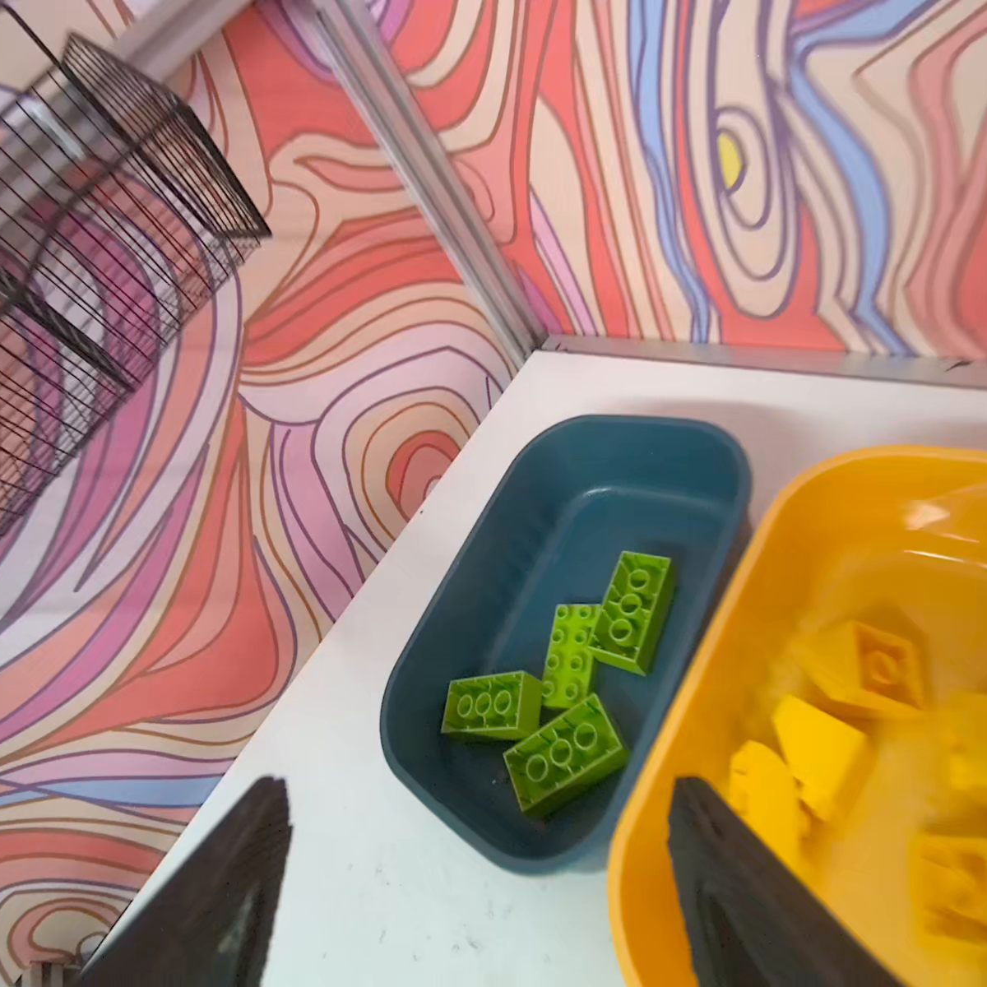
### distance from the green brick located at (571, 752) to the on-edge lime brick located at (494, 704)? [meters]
roughly 0.055 m

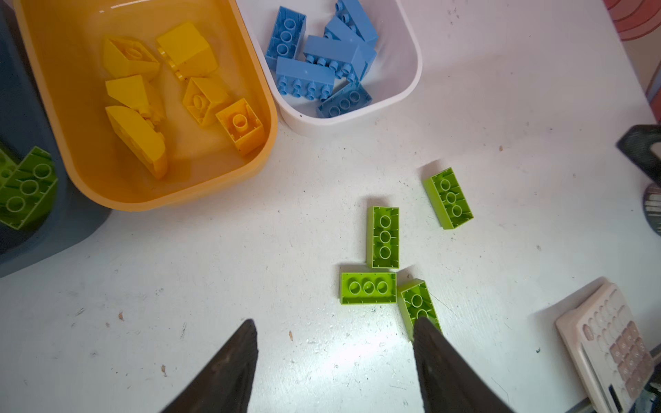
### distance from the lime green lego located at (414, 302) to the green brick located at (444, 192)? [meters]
roughly 0.126 m

